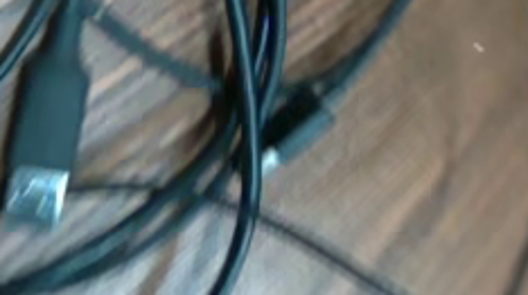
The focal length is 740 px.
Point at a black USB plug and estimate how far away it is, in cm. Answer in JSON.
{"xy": [44, 147], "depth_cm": 16.2}
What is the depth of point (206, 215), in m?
0.202
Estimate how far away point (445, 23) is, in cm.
23.1
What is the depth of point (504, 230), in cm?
27.3
